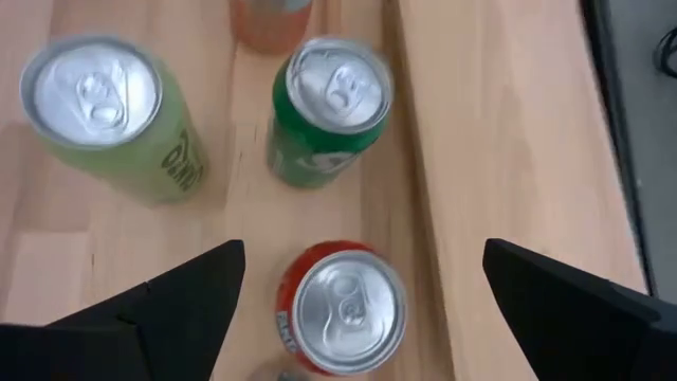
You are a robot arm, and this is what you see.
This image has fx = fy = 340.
[request] The dark green can at (x=333, y=101) - up or down from the gripper's centerline in the wrist image?
[reply] up
[request] Estimate how far from the lens the red can at (x=343, y=311) is. (Unit: centimetres)
[reply] about 15.2 cm
[request] How far ahead, along the approach direction, is the dark green can at (x=333, y=101) from the gripper fingers in centimetres?
[reply] about 7.9 cm
[request] am I lined up on the red can at (x=343, y=311) to within 3 cm
(Y/N)
[reply] N
[request] Find the depth of the lime can at (x=99, y=106). (Unit: centimetres)
[reply] about 14.6 cm
[request] In the wrist cam view, is the lime can at (x=99, y=106) up or down from where the gripper points, and by how much in centimetres?
[reply] 3.9 cm up
[request] Is the dark green can at (x=333, y=101) located on the left relative to the gripper in this image? (Y/N)
[reply] Y
[request] Check whether the lime can at (x=99, y=106) lies right of the TCP. (Y/N)
[reply] N
